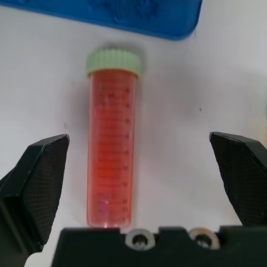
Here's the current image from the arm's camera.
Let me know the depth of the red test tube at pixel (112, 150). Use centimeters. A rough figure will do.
13 centimeters, roughly.
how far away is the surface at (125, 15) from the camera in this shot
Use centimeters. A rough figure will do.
It's 15 centimeters away.
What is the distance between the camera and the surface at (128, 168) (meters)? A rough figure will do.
About 0.13 meters from the camera.
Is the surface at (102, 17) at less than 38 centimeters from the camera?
yes
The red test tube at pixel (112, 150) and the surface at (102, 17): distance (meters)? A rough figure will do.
The distance is about 0.09 meters.
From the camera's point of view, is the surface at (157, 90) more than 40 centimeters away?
no
